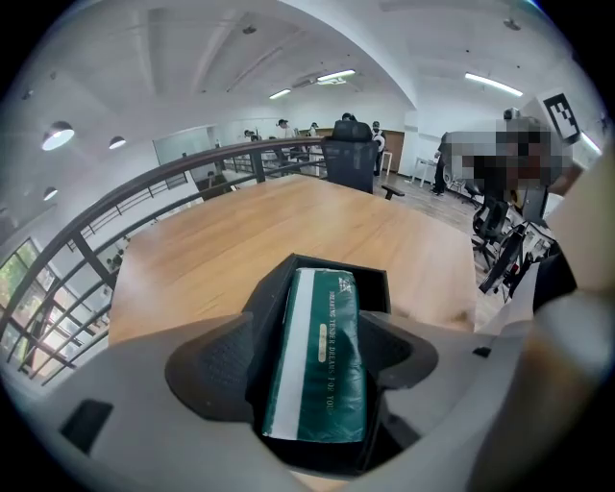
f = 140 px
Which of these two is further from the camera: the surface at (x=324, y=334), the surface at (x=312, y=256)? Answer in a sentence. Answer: For the surface at (x=324, y=334) versus the surface at (x=312, y=256), the deeper object is the surface at (x=312, y=256).
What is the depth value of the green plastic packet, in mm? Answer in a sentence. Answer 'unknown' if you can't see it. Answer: In camera coordinates, the green plastic packet has a depth of 91 millimeters.
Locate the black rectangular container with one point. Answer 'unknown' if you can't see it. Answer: (x=370, y=282)
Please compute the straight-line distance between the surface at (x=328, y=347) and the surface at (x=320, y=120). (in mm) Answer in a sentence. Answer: The segment joining the surface at (x=328, y=347) and the surface at (x=320, y=120) has a length of 6987 millimeters.
